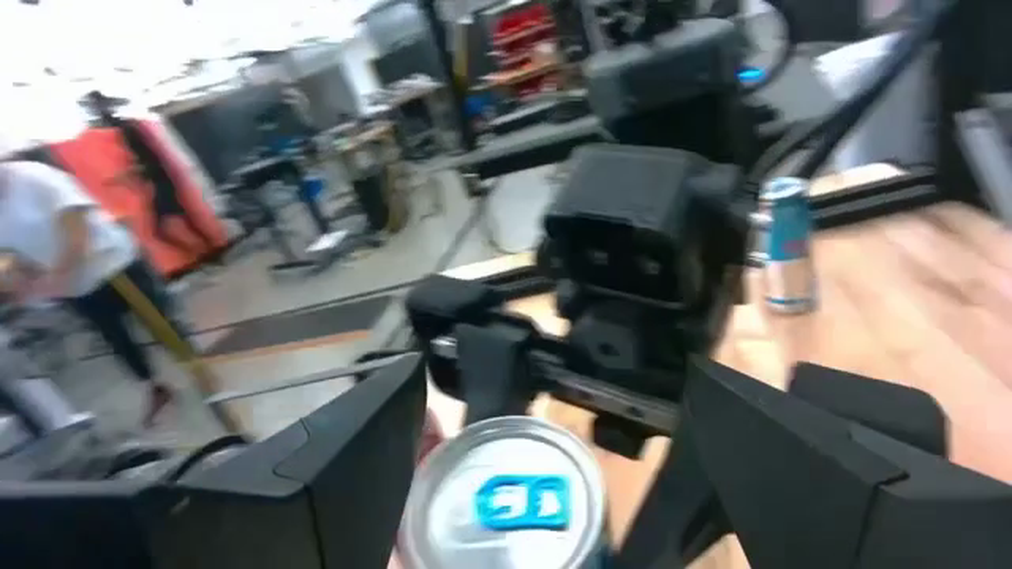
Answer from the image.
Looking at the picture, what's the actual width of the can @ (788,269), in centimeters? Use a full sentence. Width-wise, the can @ (788,269) comes in at 4.1 centimeters.
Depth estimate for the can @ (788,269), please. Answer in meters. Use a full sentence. The range from the camera to the can @ (788,269) is 0.515 meters.
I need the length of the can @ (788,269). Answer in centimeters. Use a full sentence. From one end to the other, the can @ (788,269) is roughly 13.9 centimeters.
